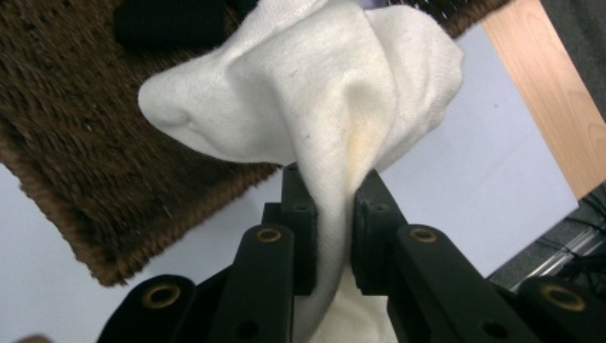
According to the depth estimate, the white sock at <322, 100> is 86 mm from the camera.
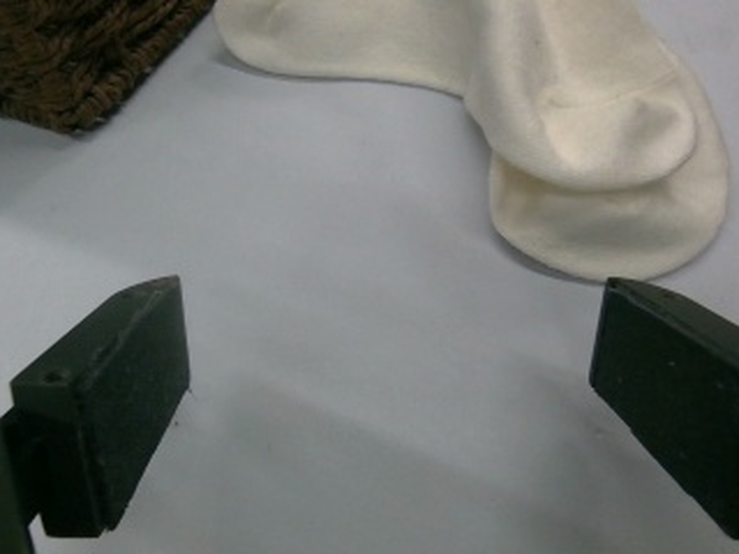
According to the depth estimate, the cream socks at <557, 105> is 143 mm from the camera.
